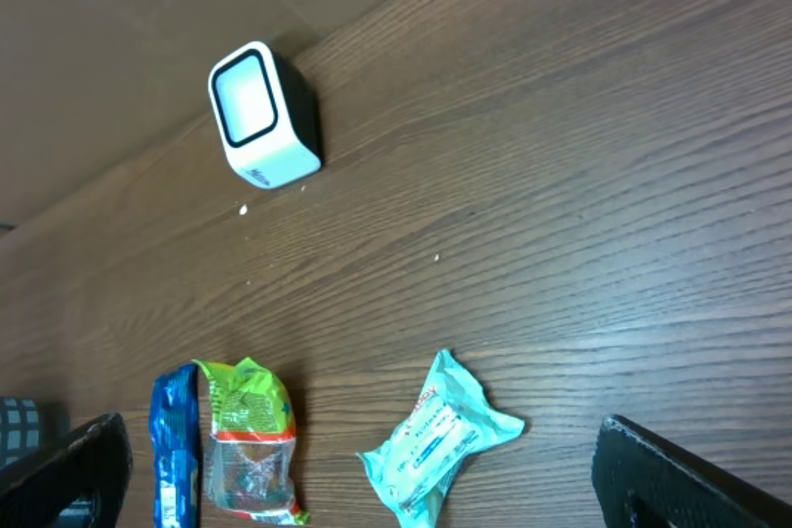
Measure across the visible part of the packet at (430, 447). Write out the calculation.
Physical size ≈ 11.1 cm
Endpoints: (382, 499), (482, 391)
Size in the image = √((482 - 382)² + (499 - 391)²) = 147 px
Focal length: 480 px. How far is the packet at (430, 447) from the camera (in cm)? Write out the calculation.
Depth = focal length × physical size / size in the image = 480 × 11.1 / 147 = 36.2 cm
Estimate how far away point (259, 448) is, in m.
0.430
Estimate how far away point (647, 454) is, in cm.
7.7
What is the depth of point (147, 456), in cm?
57.8
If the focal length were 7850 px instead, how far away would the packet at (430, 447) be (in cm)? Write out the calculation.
Depth = focal length × physical size / size in the image = 7850 × 11.1 / 147 = 592.8 cm
